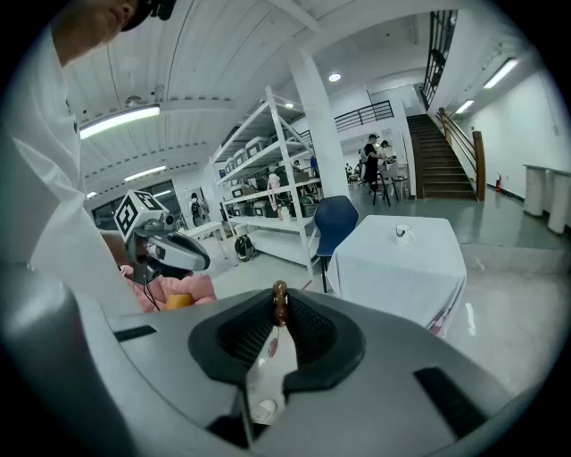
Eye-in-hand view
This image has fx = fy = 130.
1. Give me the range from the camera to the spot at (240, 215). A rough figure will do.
2.7 meters
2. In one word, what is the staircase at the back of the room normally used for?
Climbing
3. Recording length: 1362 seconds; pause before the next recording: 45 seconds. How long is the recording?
1362 seconds
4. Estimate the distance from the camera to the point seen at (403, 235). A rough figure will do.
0.5 meters
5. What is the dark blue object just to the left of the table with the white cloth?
It is a chair.
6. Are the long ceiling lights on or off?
The long ceiling lights are on.
